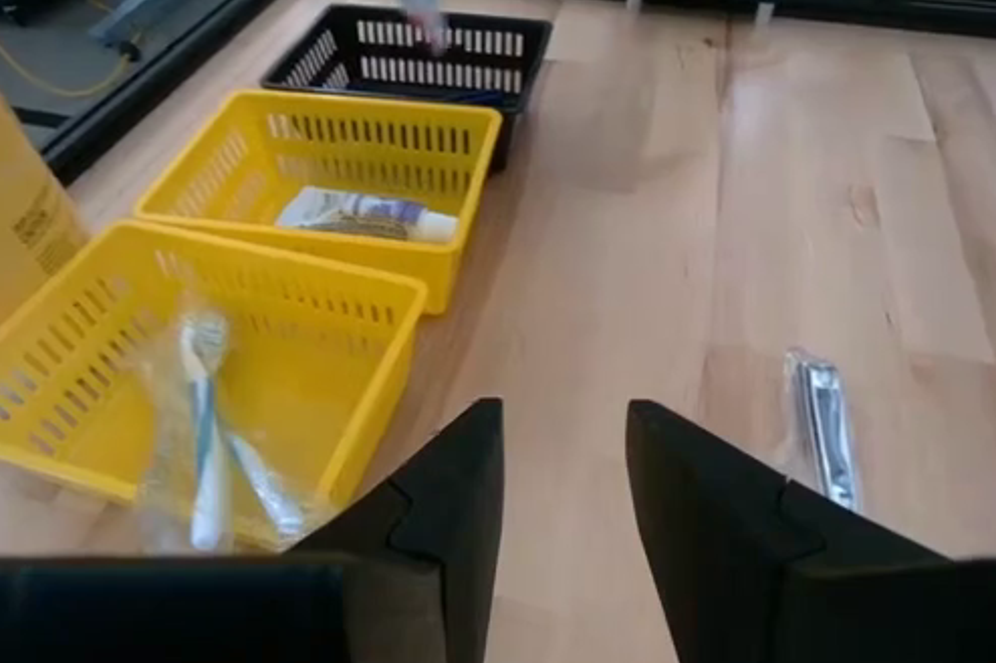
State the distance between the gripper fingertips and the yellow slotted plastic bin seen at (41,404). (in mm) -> 252 millimetres
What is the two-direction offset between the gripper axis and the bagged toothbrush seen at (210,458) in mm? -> 100 millimetres to the left / 50 millimetres down
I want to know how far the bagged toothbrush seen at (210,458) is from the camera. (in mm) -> 195 millimetres
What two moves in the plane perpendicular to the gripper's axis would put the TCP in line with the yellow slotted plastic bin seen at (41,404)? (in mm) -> 200 millimetres to the left / 66 millimetres down
